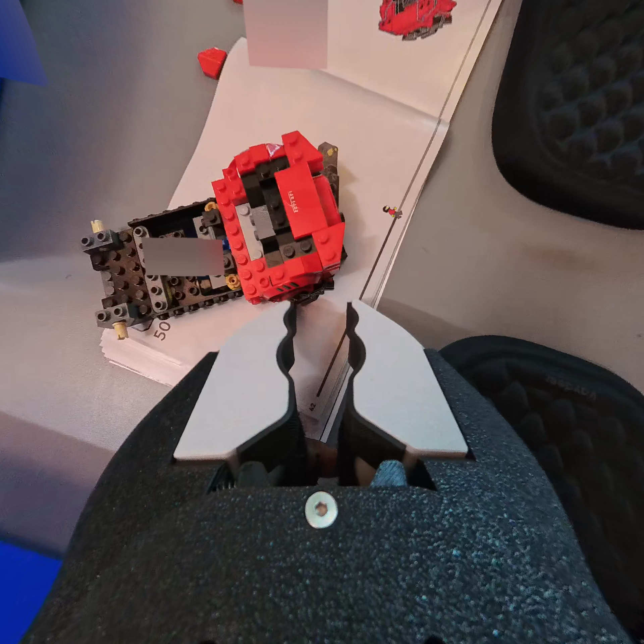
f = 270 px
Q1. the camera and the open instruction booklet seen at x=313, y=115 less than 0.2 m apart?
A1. yes

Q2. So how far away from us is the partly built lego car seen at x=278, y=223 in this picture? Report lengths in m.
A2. 0.124 m

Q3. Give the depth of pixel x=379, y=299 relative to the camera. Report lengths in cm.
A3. 15.1 cm

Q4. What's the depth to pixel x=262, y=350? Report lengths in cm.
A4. 9.4 cm

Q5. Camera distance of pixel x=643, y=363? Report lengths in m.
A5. 0.148 m

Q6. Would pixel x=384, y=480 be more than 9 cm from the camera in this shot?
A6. no

